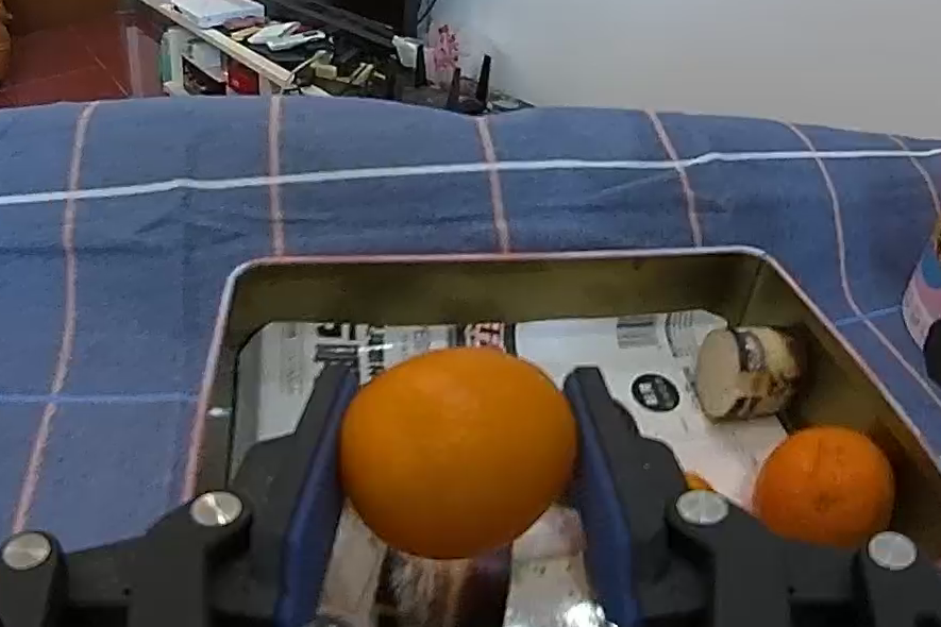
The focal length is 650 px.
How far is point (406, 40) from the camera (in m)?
1.409
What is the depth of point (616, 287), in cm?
24.3
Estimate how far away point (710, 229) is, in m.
0.283
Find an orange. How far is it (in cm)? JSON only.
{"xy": [463, 441], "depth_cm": 9.0}
